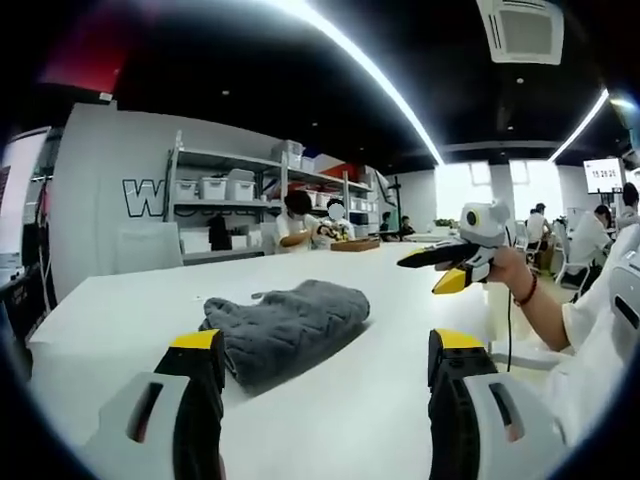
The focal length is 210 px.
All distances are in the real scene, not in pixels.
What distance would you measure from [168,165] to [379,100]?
120.08 inches

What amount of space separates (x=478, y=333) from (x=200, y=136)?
10.841 ft

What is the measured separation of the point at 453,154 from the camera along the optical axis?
4.261m

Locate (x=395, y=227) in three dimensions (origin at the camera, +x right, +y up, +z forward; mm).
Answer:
(789, 136, 2248)

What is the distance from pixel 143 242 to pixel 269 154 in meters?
2.807

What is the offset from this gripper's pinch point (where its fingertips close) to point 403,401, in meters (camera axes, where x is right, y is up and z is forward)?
(0.075, -0.097, 0.017)

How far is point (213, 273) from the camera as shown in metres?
0.725

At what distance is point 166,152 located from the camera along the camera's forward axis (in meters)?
2.005

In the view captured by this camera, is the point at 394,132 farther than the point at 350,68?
Yes

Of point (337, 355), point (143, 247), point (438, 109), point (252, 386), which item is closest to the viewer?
point (252, 386)

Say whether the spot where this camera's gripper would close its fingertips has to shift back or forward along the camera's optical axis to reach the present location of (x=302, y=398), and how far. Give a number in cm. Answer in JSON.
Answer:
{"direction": "forward", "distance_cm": 3.2}

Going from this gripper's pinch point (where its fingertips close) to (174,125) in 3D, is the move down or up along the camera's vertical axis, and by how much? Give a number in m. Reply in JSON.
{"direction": "up", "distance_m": 1.605}

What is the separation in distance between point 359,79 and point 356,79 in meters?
0.041

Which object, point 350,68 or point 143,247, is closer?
point 143,247

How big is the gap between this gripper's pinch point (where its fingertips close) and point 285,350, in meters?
0.106

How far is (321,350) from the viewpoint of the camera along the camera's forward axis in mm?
232

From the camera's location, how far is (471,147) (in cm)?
358.0

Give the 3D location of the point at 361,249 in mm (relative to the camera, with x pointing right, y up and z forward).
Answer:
(246, -64, 1375)

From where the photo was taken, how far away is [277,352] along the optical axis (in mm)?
191

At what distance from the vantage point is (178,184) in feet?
5.854

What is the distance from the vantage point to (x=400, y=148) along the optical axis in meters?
4.142

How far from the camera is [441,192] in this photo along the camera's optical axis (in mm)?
4844

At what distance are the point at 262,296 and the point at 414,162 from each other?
5.378 metres

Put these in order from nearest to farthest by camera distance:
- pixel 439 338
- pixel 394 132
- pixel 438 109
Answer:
1. pixel 439 338
2. pixel 438 109
3. pixel 394 132

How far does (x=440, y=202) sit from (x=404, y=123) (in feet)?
8.506

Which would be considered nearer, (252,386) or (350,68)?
(252,386)

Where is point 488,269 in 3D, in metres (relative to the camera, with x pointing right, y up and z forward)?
(0.252, -0.046, 0.250)
